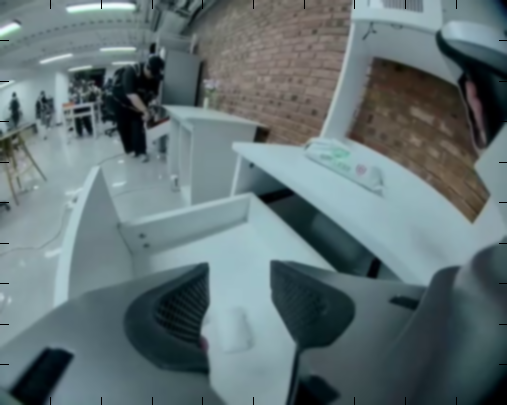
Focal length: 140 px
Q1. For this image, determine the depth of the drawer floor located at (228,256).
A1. ~315 millimetres

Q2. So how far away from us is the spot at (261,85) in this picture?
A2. ~918 millimetres

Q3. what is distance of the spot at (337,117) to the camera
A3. ~438 millimetres

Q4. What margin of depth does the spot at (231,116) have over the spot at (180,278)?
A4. ~1017 millimetres

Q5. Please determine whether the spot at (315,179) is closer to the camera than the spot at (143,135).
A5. yes

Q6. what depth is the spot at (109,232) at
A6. ~151 millimetres

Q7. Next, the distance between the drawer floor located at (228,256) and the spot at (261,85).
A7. ~1213 millimetres

